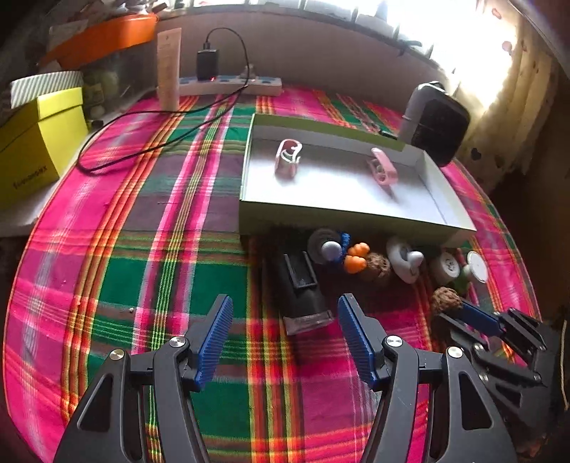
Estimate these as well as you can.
is the camera less than 20cm away from pixel (264, 311)
Write 1 for yes and 0 for no.
1

If I'm looking through this camera, how far away is pixel (202, 365)?
About 6.8cm.

Which of these is closer to the viewer: pixel (394, 121) or pixel (241, 75)?
Pixel (241, 75).

I want to know how far pixel (236, 418) is from the camera.
About 9.2cm.

